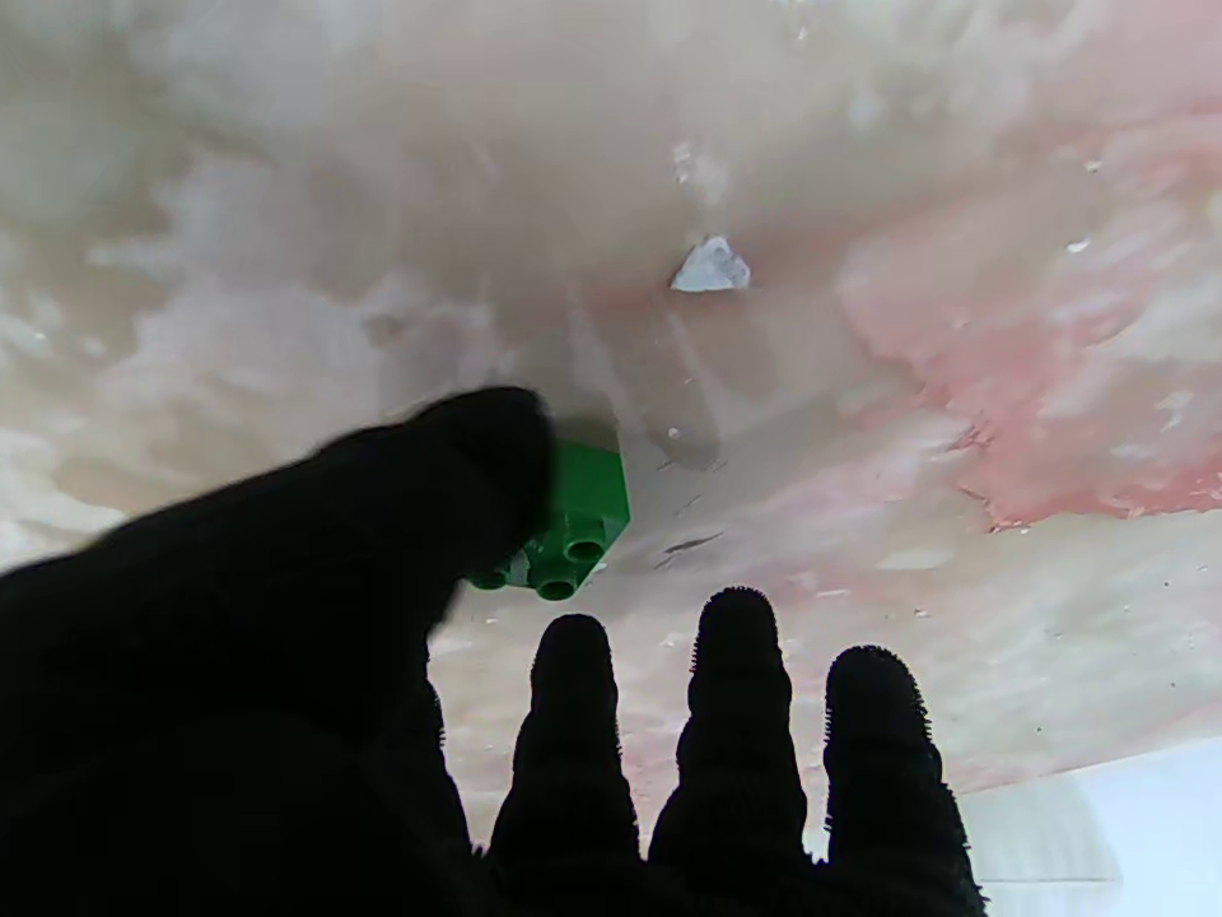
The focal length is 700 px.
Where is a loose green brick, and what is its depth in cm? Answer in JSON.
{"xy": [567, 524], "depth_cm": 15.0}
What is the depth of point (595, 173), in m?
0.113
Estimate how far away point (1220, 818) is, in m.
0.349
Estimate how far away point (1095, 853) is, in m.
0.372
